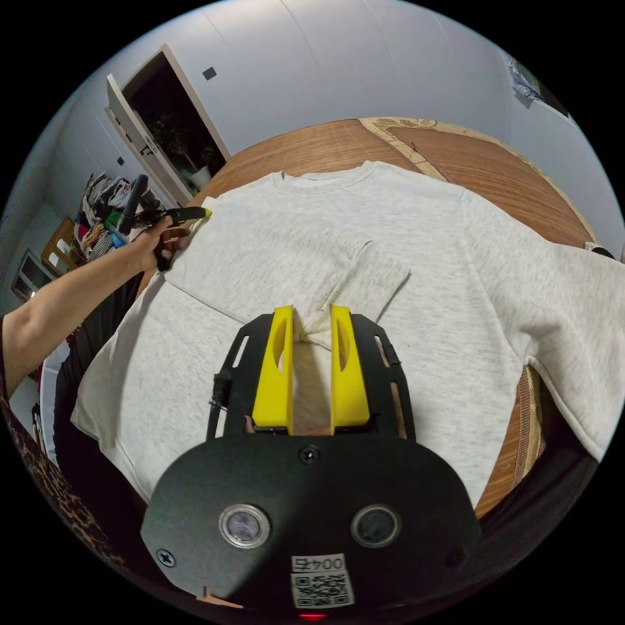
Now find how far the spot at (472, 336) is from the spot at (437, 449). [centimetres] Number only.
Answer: 11.4
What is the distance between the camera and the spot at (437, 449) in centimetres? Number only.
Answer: 11.1
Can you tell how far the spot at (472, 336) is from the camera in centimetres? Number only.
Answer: 14.0
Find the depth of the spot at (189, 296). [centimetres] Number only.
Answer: 29.9
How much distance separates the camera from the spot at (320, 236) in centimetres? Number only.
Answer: 23.7
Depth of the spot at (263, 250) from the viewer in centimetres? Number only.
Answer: 27.5
